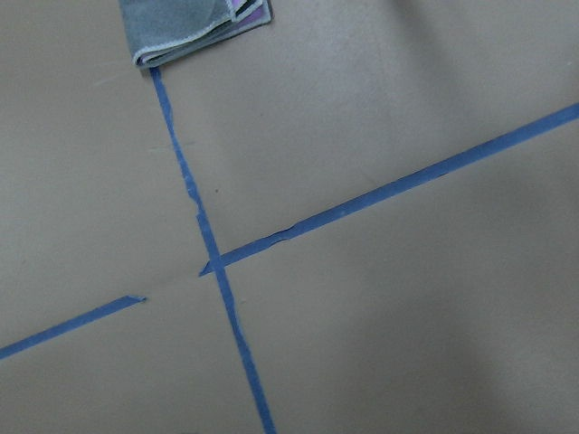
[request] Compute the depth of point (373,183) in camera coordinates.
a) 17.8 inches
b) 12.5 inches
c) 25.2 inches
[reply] b
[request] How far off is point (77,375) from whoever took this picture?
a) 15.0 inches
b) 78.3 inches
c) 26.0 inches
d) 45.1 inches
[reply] a
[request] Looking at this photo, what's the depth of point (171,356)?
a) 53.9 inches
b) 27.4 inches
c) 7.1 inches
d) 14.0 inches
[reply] d
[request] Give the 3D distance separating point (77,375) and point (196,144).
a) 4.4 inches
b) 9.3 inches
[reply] b
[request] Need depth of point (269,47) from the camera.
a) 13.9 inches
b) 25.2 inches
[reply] a
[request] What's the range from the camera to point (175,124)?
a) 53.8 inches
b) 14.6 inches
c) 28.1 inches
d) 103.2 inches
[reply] b
